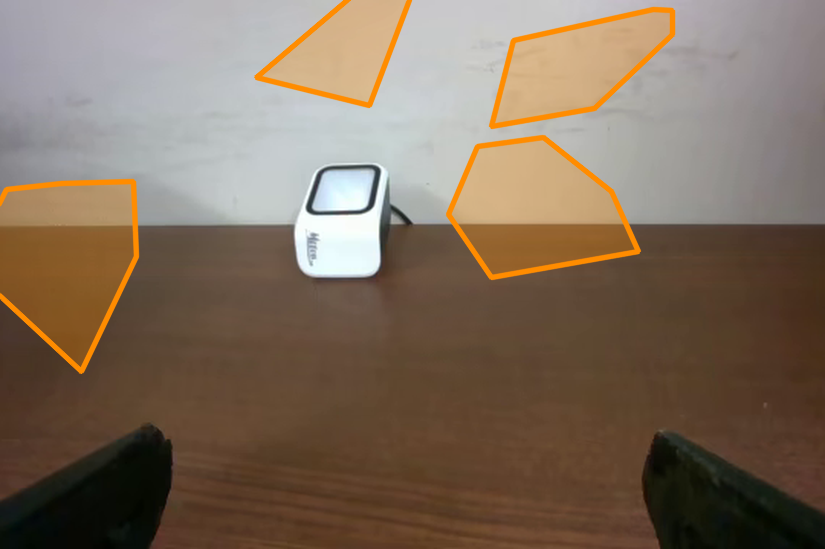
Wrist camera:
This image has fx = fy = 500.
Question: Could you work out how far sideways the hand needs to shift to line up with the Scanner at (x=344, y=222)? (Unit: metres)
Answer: left 0.06 m

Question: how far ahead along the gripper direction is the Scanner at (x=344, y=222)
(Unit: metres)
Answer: approx. 0.41 m

